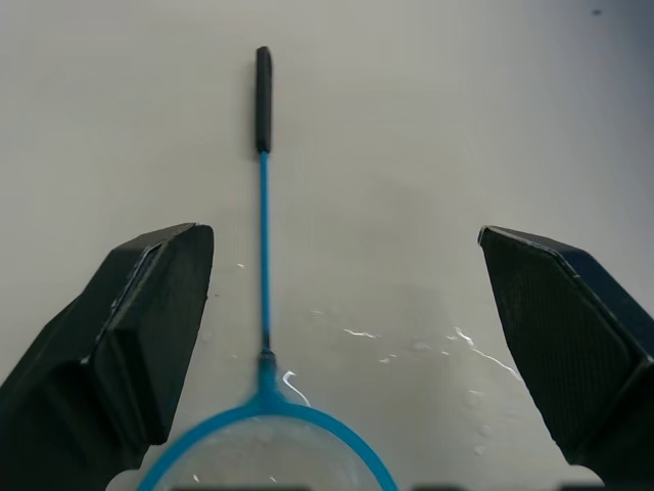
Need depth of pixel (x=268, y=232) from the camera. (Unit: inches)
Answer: 5 in
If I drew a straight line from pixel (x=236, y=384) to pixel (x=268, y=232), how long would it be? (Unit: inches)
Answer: 2 in
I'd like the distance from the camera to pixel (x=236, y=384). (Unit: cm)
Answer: 11 cm
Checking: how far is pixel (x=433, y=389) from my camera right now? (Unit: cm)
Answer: 11 cm
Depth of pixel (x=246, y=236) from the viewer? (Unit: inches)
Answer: 5 in
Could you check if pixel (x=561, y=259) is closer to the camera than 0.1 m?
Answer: Yes
